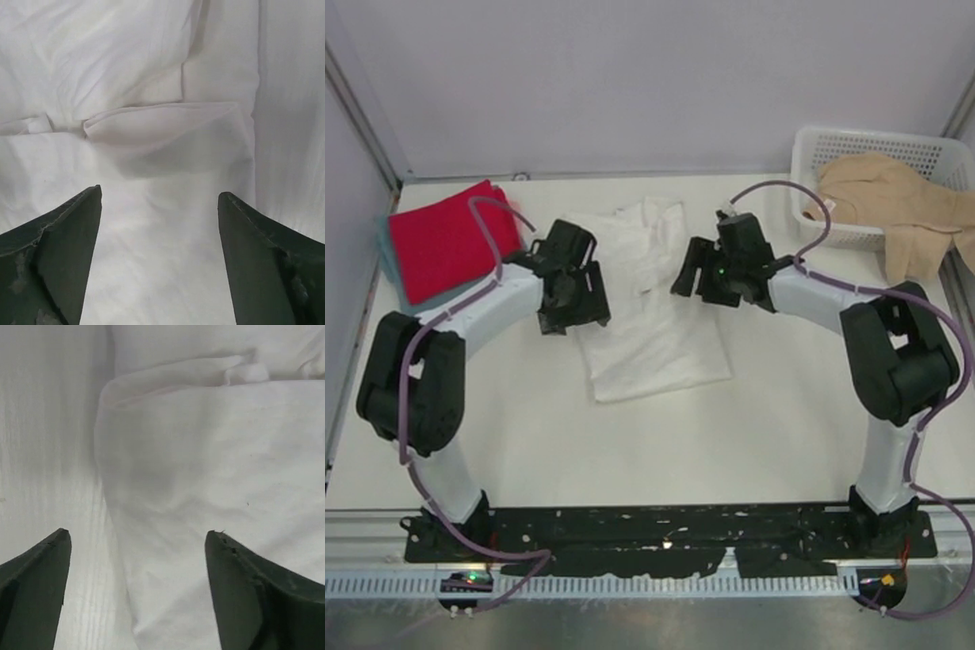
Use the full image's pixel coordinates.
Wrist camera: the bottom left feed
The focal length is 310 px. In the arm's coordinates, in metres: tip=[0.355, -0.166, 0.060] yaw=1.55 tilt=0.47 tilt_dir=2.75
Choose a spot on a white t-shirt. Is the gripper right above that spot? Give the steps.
White t-shirt: pixel (275, 468)
Going straight down, the gripper lands at: (129, 499)
Gap right in the image ≈ 0.093 m
Gap up in the image ≈ 0.015 m
Image right, in the arm's axes = (cos(yaw), sin(yaw)) = (cos(1.55), sin(1.55)) = (0.021, 1.000)
Image up, in the arm's axes = (-sin(yaw), cos(yaw)) = (-1.000, 0.021)
Move = gap right × image right + gap up × image up = 0.093 × (0.021, 1.000) + 0.015 × (-1.000, 0.021) = (-0.013, 0.093) m
Goal = tip + move = (0.355, -0.166) + (-0.013, 0.093) = (0.342, -0.073) m
Length of the move = √((-0.013)² + 0.093²) = 0.094 m
Lined up (within 0.02 m)? 0.094 ≥ 0.02, so no
